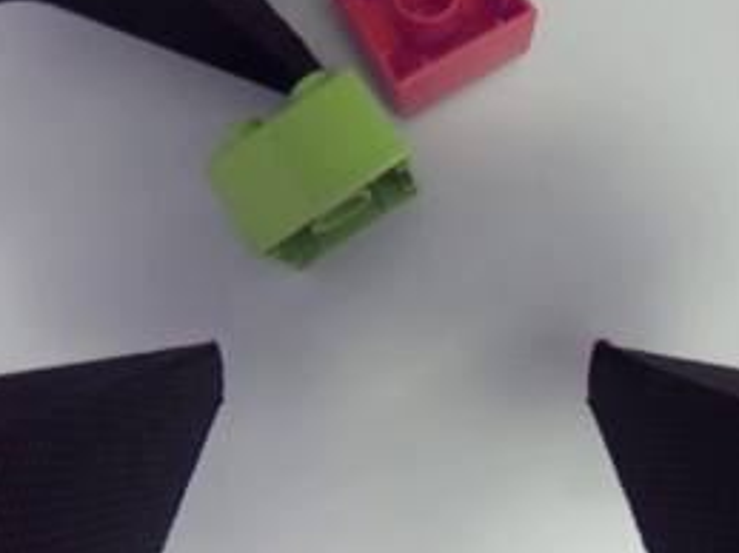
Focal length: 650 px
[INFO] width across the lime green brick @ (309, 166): 32mm.
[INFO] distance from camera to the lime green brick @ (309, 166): 107mm.
